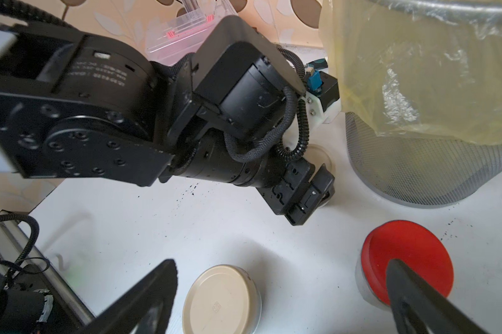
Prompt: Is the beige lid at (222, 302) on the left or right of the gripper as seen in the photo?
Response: left

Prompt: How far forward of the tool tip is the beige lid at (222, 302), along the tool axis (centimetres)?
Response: 8.5

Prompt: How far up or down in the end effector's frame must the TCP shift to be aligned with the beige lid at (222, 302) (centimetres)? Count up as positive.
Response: -17.0

